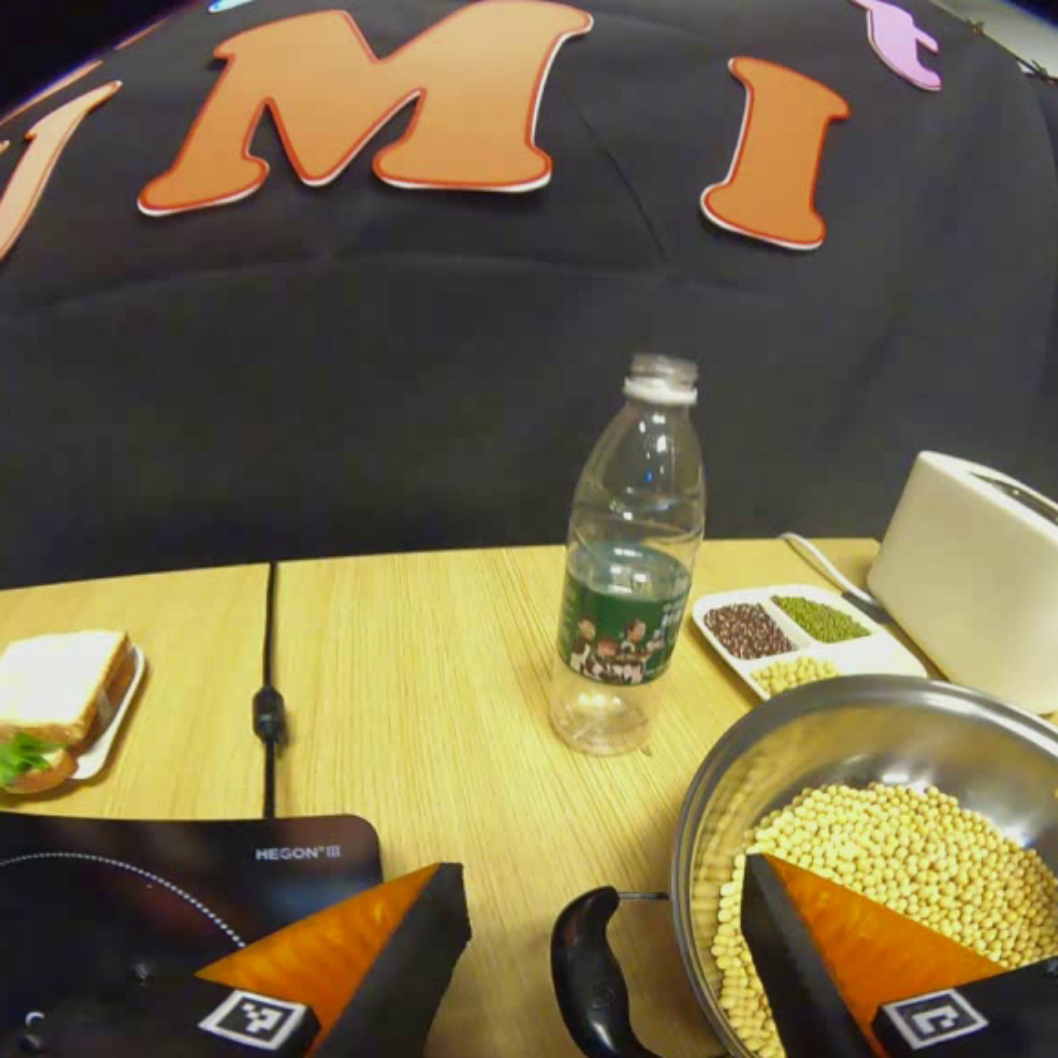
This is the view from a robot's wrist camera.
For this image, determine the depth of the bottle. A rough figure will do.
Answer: ~9 inches
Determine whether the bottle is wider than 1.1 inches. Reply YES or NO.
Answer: YES
